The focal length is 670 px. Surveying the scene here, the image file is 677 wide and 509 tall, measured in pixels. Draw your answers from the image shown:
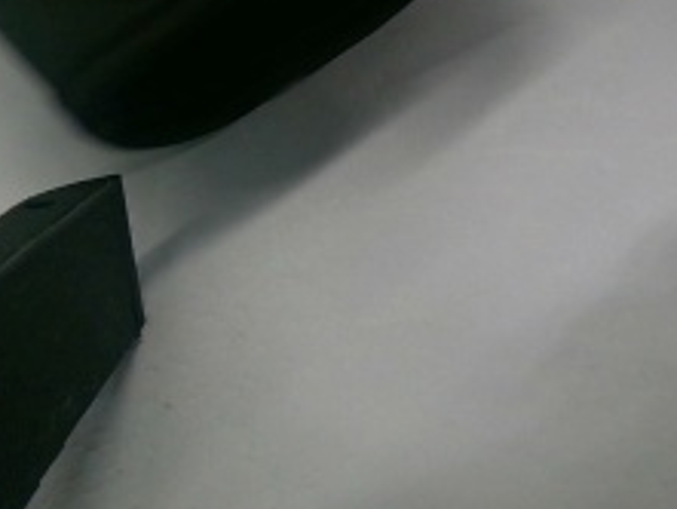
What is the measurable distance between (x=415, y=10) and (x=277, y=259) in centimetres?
5.2

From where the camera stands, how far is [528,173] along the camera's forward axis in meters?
0.104

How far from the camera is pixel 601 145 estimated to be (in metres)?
0.105

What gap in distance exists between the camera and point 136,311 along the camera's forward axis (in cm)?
9.4

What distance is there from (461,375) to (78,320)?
50 mm

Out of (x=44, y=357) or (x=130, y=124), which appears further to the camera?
(x=130, y=124)

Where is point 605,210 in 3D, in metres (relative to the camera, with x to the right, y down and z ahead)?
(0.042, -0.007, 0.101)

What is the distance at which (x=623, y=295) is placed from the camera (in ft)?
0.316

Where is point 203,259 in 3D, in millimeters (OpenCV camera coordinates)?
(-20, 1, 103)

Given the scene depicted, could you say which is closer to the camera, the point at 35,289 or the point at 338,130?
the point at 35,289

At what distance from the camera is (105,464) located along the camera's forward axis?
0.306 ft

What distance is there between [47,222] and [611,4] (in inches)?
3.90

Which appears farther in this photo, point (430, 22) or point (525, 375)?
point (430, 22)

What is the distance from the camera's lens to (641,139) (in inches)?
4.13

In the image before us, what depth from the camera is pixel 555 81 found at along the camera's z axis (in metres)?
0.110

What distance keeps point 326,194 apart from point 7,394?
5.3cm

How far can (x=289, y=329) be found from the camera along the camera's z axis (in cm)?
9.8

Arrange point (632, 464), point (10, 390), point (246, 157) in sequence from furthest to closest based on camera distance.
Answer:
1. point (246, 157)
2. point (632, 464)
3. point (10, 390)

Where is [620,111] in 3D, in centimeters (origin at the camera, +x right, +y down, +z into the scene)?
(4.8, -2.4, 10.7)

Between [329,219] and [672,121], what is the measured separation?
6.0 centimetres

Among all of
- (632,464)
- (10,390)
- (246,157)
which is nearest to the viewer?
(10,390)

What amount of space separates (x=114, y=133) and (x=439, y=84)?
2.10 inches

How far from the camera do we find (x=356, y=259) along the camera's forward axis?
0.332ft
